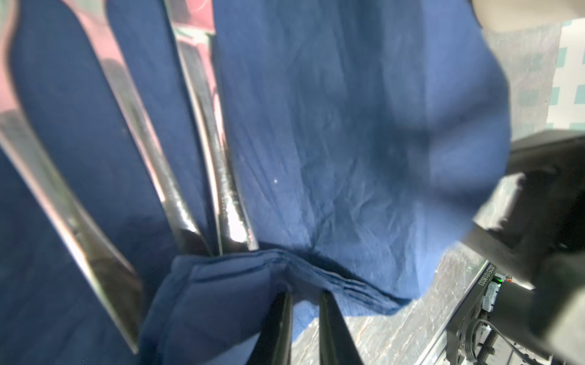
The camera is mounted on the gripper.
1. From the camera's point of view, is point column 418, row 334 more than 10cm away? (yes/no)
Yes
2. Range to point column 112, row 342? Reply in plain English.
From the viewpoint of this photo, point column 112, row 342 is 6.4cm away.
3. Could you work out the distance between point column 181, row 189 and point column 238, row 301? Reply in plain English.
The 3D distance between point column 181, row 189 and point column 238, row 301 comes to 4.2cm.
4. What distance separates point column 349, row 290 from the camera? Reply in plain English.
From where the picture was taken, point column 349, row 290 is about 10.5cm away.
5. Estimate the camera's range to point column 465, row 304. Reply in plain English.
Measured from the camera, point column 465, row 304 is 25.4cm away.
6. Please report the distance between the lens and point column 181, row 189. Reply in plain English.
The camera is separated from point column 181, row 189 by 6.9cm.
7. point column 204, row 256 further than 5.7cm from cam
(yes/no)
Yes
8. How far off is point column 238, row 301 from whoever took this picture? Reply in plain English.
Measured from the camera, point column 238, row 301 is 8.1cm away.
